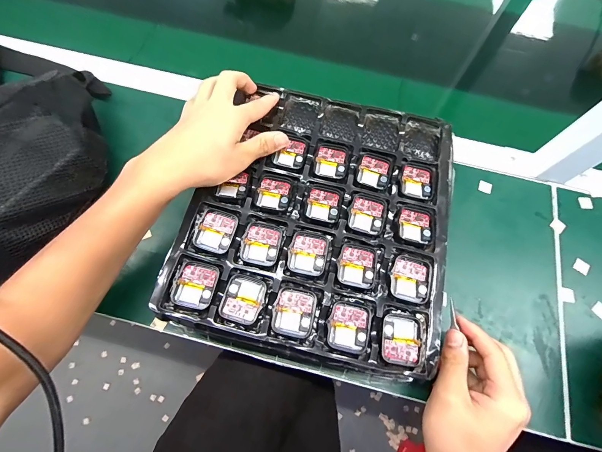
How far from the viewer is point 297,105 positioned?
1.236 ft

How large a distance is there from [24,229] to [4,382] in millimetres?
141

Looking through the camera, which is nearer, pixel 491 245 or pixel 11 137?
pixel 11 137

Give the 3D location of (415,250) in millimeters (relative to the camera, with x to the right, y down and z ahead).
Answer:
(115, 25, 303)

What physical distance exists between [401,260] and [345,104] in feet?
0.672

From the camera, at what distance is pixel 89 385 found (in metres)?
0.903

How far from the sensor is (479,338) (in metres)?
0.279

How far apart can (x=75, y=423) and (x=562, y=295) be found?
1.183 m

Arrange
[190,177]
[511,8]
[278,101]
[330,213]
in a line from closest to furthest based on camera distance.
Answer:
[190,177] → [330,213] → [278,101] → [511,8]

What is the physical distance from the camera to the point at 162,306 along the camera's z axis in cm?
27.3

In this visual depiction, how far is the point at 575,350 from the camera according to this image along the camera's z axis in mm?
338

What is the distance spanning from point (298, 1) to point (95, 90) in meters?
0.997

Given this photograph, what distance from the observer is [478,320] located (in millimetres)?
341

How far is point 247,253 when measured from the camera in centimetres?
29.9

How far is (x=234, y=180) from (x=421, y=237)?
20.4 cm

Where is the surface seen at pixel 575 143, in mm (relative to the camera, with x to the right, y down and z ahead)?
(319, -96, 352)

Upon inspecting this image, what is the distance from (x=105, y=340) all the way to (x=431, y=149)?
3.490ft

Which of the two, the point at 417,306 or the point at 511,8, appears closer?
the point at 417,306

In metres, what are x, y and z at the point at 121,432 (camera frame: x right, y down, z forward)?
(-0.515, 0.591, 0.866)

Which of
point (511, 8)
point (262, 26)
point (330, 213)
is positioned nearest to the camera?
point (330, 213)

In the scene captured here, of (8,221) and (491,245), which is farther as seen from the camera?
(491,245)

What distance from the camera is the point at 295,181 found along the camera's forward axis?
13.00 inches

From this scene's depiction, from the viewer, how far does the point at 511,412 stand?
0.245 m
